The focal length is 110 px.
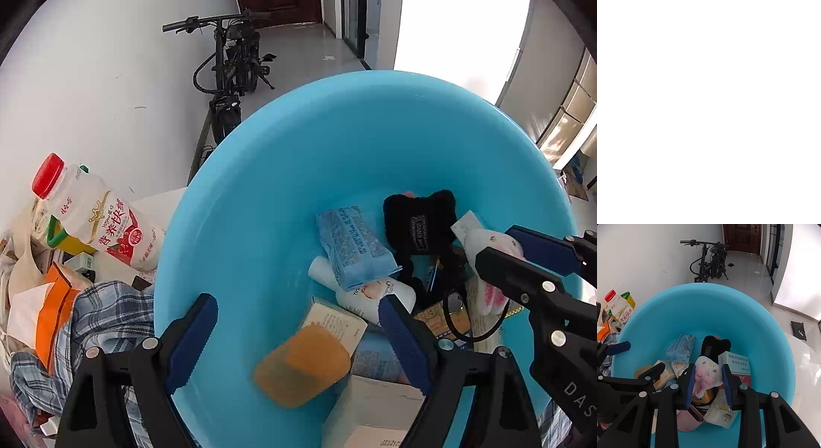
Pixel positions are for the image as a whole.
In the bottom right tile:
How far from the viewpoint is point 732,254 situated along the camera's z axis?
8.347 feet

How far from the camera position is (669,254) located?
33.22 inches

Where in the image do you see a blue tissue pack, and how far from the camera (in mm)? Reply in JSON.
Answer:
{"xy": [681, 348], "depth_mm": 190}

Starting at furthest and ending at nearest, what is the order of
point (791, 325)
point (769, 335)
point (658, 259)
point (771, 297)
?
point (771, 297), point (791, 325), point (658, 259), point (769, 335)

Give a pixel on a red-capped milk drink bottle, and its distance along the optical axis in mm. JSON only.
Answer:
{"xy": [620, 310], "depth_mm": 227}

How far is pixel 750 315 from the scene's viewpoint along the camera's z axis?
0.131m

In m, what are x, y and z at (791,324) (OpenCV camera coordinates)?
(1.101, -0.171, 1.097)

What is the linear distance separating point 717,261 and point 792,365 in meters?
1.619

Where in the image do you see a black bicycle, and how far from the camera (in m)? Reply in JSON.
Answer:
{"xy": [709, 263], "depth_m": 1.118}

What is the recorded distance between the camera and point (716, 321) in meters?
0.184

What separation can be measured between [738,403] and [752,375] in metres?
0.116

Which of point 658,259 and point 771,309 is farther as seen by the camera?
point 771,309

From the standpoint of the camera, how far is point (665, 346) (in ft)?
0.764

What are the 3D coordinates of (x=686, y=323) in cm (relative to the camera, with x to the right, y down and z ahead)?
(-4.6, -2.5, 21.0)

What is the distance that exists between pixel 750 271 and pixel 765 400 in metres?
2.486

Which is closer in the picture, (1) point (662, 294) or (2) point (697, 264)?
(1) point (662, 294)

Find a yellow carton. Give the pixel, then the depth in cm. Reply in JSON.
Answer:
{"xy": [629, 300], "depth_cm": 38.1}

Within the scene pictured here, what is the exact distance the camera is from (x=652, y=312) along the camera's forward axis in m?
0.175

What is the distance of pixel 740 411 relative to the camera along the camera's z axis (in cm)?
14.8

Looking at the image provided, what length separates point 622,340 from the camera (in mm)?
158

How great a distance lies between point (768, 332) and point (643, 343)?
0.225 meters

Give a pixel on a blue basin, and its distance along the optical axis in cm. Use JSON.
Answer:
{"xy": [691, 313], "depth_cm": 19.1}
